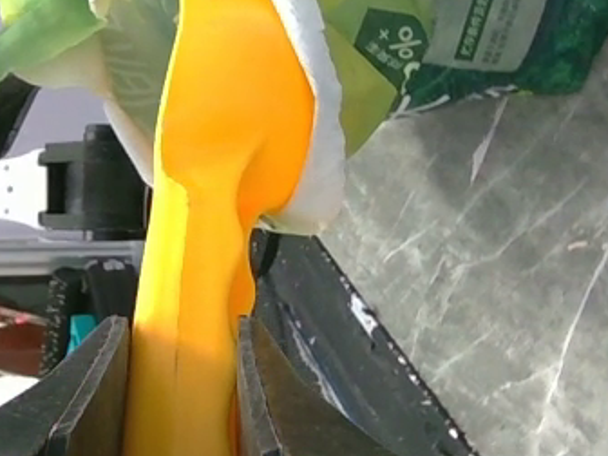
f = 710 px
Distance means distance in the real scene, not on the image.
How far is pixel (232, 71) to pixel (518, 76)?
Close to 0.140 meters.

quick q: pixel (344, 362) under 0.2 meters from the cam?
no

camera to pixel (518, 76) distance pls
It's 0.280 meters away.

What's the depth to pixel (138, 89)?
It's about 0.234 meters away.

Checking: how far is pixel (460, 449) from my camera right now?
Around 0.349 meters.

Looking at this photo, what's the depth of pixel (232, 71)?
That's 0.180 meters.

